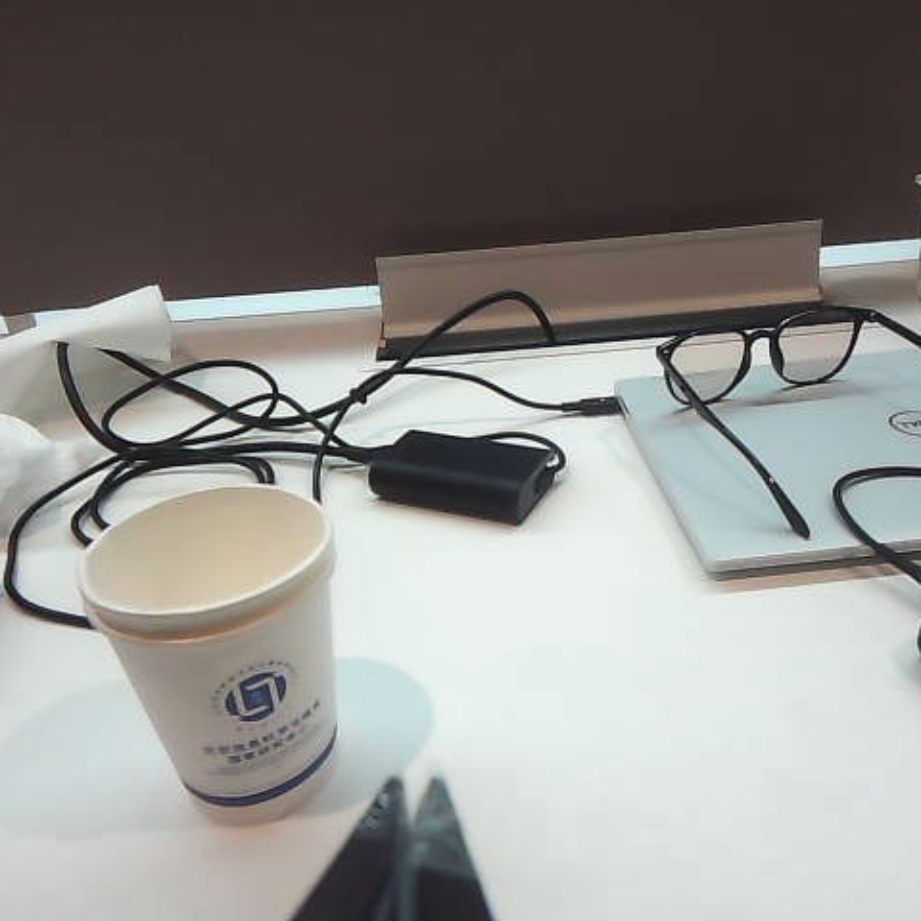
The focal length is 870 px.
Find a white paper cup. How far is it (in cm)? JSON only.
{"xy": [215, 649], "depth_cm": 24.8}
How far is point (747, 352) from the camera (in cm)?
51.4
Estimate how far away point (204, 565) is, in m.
0.301
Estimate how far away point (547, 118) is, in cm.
70.2
